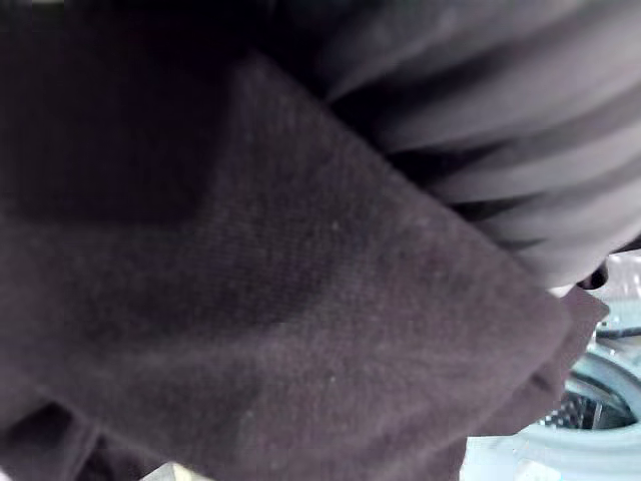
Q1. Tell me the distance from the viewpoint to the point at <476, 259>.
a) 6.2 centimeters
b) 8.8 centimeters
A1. a) 6.2 centimeters

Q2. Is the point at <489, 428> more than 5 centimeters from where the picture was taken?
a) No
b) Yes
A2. b) Yes

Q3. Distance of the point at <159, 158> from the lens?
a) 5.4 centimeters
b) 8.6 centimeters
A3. a) 5.4 centimeters

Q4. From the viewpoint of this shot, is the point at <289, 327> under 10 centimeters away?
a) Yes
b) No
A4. a) Yes

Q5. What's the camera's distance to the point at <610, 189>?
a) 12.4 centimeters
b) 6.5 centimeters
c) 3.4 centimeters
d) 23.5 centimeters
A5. b) 6.5 centimeters

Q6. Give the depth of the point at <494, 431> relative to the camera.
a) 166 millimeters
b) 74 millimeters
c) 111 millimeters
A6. c) 111 millimeters

